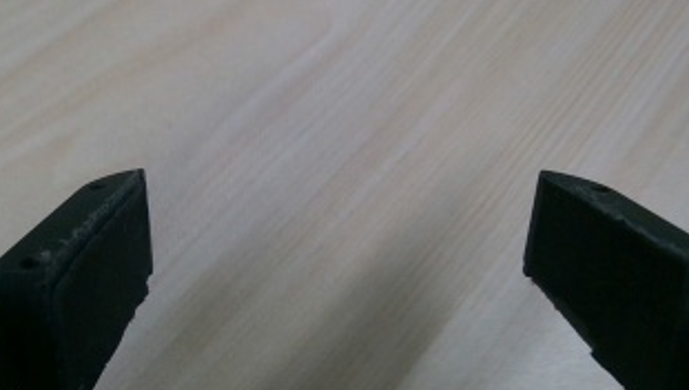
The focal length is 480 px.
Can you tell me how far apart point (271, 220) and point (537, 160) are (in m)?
0.08

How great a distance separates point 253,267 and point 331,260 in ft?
0.07

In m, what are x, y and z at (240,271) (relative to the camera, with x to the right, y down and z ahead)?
(-0.027, 0.020, 0.124)

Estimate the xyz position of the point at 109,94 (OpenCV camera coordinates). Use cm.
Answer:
(-7.1, -3.0, 13.7)

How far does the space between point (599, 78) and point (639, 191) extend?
3.9 centimetres

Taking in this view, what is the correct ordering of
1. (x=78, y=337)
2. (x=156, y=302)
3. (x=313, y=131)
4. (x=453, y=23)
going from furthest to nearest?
(x=453, y=23) > (x=313, y=131) > (x=156, y=302) > (x=78, y=337)

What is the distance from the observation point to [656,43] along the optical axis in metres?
0.17

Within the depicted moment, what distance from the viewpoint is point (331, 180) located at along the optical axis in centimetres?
13.7

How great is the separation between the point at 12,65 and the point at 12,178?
0.129ft

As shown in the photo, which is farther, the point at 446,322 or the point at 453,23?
the point at 453,23

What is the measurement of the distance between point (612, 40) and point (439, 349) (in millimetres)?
121

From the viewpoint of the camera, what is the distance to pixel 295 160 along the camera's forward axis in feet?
0.45

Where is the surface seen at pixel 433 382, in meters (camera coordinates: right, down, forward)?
(0.021, 0.045, 0.122)

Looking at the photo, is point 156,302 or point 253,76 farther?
point 253,76

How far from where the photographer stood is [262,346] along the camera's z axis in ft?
0.39

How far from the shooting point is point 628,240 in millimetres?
80

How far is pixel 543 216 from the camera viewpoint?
0.10 meters

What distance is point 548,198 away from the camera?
0.318 feet

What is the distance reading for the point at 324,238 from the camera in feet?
0.43

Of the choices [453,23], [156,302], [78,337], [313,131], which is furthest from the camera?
[453,23]

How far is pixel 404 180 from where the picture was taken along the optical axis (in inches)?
5.50

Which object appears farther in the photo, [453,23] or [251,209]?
[453,23]

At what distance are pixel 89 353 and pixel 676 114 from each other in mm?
176
